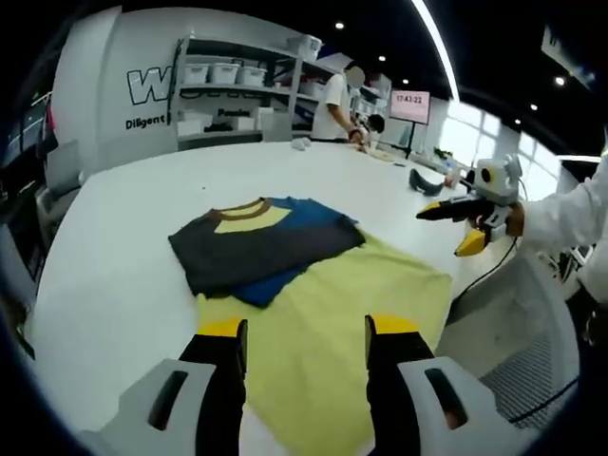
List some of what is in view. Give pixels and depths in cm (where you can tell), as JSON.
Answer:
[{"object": "person", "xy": [333, 104], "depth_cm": 142.4}, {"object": "white table", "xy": [123, 218]}, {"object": "folded garment", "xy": [260, 248], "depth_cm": 30.7}, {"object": "yellow template sheet", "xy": [329, 329], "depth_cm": 20.8}]

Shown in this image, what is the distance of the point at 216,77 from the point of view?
4.913 feet

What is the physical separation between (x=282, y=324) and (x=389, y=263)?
210 millimetres

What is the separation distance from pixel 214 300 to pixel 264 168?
56.3 centimetres

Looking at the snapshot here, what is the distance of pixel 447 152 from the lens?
2.970 meters

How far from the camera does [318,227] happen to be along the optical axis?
38.4cm

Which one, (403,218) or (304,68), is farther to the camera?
(304,68)

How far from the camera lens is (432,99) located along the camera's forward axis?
12.591ft

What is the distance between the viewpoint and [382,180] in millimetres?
793

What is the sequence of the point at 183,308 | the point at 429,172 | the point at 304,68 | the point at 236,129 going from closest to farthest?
the point at 183,308, the point at 429,172, the point at 236,129, the point at 304,68

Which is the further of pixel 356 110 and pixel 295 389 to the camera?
pixel 356 110

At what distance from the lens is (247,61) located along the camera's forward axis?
2.050m

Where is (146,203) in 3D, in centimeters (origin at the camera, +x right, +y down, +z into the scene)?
(-39.3, -5.8, 37.1)

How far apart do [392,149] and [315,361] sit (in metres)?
2.215

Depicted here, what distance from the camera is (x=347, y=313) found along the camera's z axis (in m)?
0.231

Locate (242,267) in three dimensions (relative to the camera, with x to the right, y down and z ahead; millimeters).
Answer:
(-90, 54, 261)

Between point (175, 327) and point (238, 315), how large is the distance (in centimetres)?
7.9

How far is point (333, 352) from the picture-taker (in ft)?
0.599
